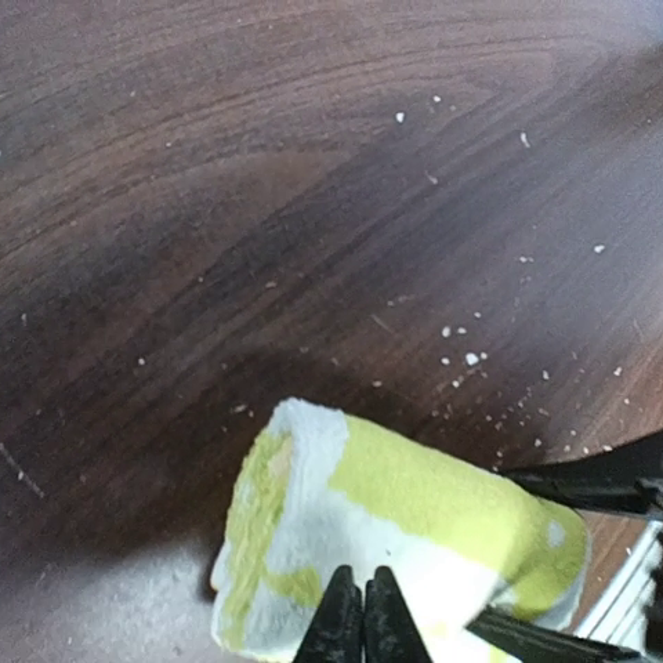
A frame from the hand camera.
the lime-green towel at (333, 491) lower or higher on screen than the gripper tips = higher
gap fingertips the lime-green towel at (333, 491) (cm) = 2
